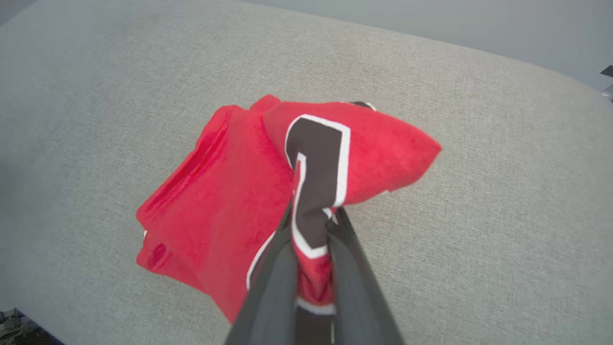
Given the spot at pixel <188, 296> and the spot at pixel <67, 116>, return the one farther from the camera. the spot at pixel <67, 116>
What's the range from the camera to the spot at pixel <524, 133>? about 9.9 in
Straight-line distance, the spot at pixel <351, 87> to the spot at pixel <335, 251>? about 9.8 in
